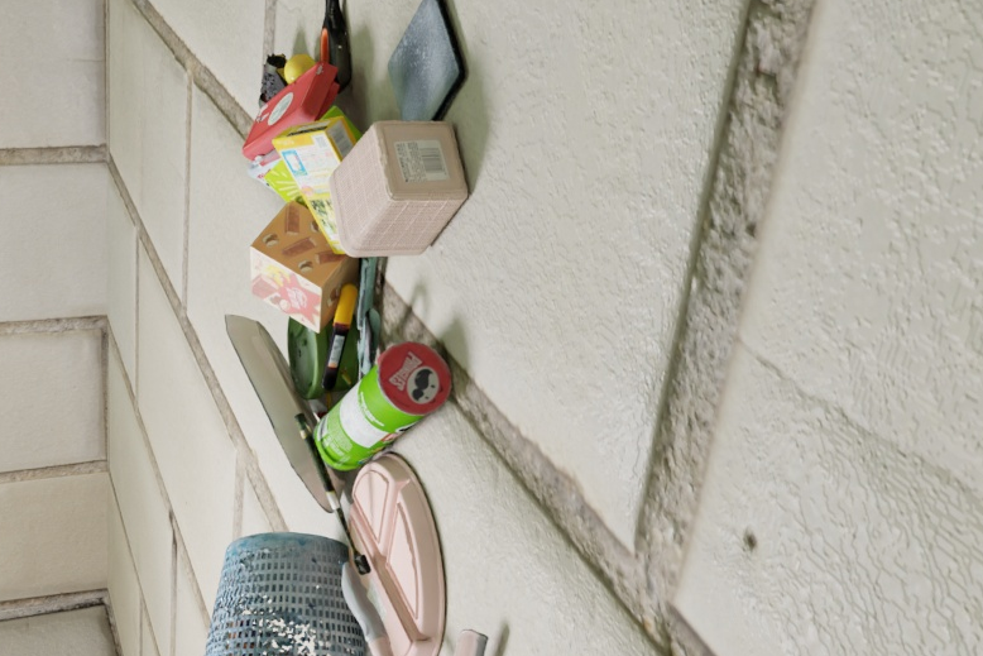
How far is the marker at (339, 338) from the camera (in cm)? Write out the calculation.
Edges: (350, 283), (328, 393)
Real size across the line of sight ≈ 12.1 cm
Apparent size = √((350 - 328)² + (393 - 283)²) = 112 px
Focal length ≈ 1160 px
Depth = focal length · real size / apparent size = 1160 · 12.1 / 112 = 125.3 cm
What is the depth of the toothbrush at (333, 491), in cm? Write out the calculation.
Edges: (305, 410), (370, 572)
Real size across the line of sight ≈ 18.5 cm
Apparent size = √((370 - 305)² + (572 - 410)²) = 175 px
Depth = focal length · real size / apparent size = 1160 · 18.5 / 175 = 122.6 cm
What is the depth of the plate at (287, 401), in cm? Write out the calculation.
Edges: (239, 315), (337, 509)
Real size across the line of sight ≈ 25.6 cm
Apparent size = √((337 - 239)² + (509 - 315)²) = 217 px
Depth = focal length · real size / apparent size = 1160 · 25.6 / 217 = 136.8 cm
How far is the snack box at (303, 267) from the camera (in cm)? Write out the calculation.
Edges: (252, 241), (338, 295)
Real size across the line of sight ≈ 11.1 cm
Apparent size = √((338 - 252)² + (295 - 241)²) = 102 px
Depth = focal length · real size / apparent size = 1160 · 11.1 / 102 = 126.2 cm
